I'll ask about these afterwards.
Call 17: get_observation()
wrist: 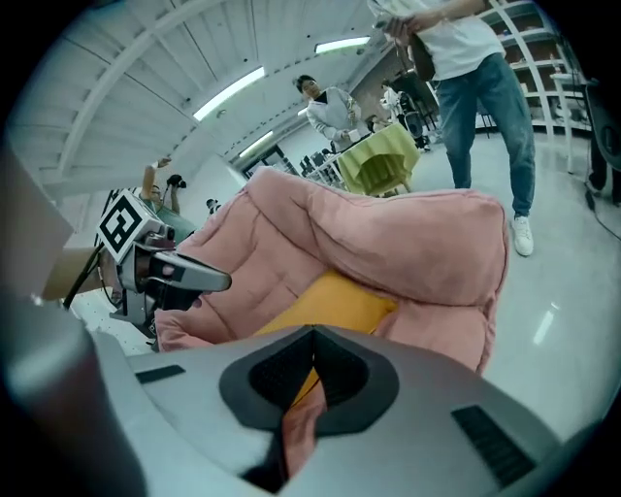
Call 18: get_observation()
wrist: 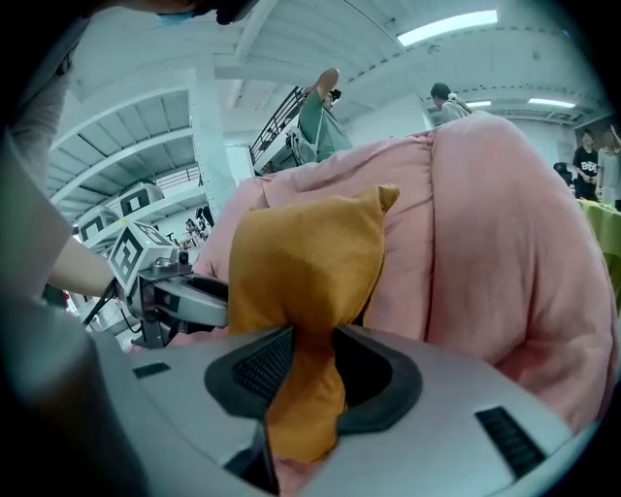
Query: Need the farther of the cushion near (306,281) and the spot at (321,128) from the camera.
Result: spot at (321,128)
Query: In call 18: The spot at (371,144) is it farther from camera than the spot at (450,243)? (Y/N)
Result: Y
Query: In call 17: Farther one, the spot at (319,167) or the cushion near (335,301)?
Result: spot at (319,167)
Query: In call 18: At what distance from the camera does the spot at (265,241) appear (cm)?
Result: 11.2
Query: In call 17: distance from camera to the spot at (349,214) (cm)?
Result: 29.5
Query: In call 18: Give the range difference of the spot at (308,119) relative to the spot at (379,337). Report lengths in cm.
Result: 80.3
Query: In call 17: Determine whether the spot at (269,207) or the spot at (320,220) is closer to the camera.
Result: spot at (320,220)
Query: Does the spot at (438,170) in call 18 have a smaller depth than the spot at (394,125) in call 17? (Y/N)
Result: Y
